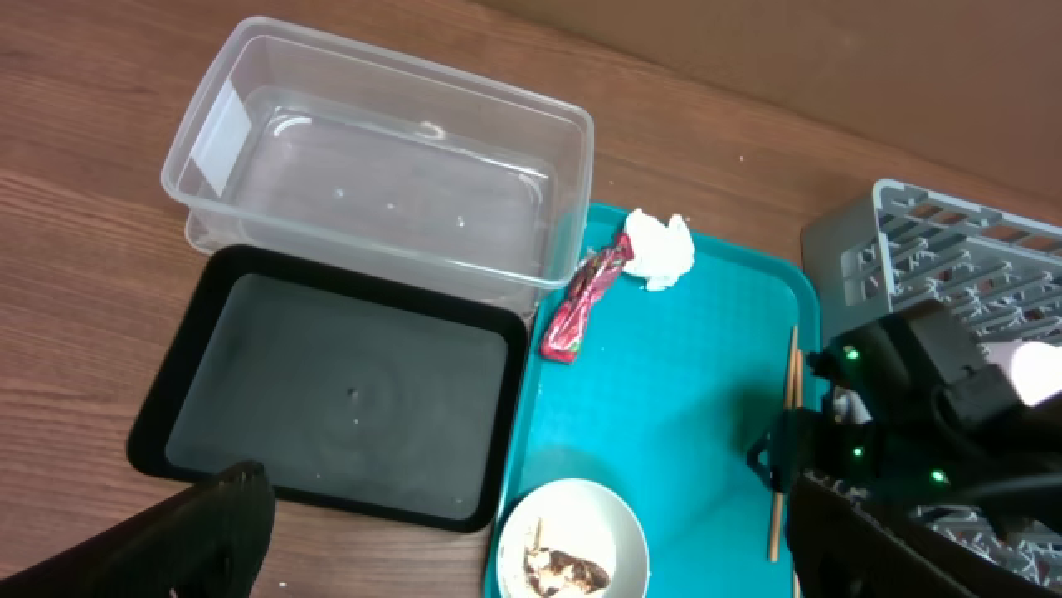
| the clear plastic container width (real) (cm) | 19.4 |
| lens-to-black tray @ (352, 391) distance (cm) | 45.6 |
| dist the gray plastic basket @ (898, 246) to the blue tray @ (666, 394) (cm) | 34.2 |
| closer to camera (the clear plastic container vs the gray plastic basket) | clear plastic container |
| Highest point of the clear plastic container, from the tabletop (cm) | 10.2 |
